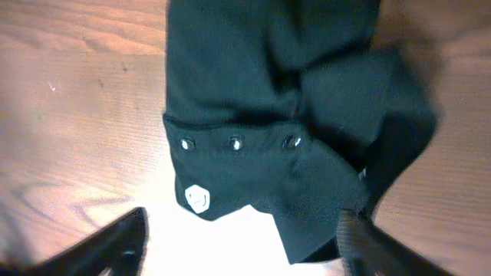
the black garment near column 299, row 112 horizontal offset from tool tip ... 0.041 m to the right.
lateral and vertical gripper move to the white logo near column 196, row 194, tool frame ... 0.041 m to the left, 0.062 m down.
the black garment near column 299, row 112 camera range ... 0.183 m.
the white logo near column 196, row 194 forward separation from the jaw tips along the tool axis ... 0.102 m.
